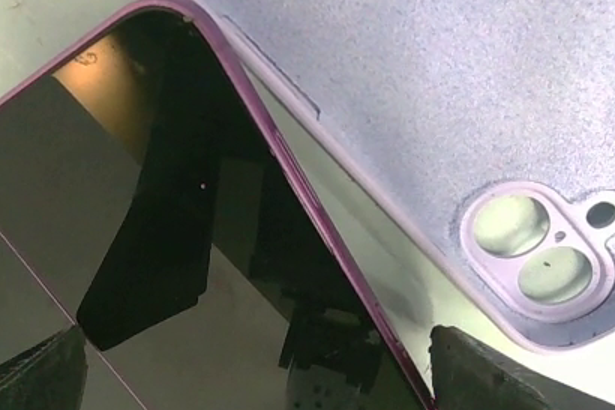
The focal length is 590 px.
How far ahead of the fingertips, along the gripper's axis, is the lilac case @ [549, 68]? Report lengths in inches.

roughly 0.9 inches

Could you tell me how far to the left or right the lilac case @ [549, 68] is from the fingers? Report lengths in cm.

right by 5.9 centimetres

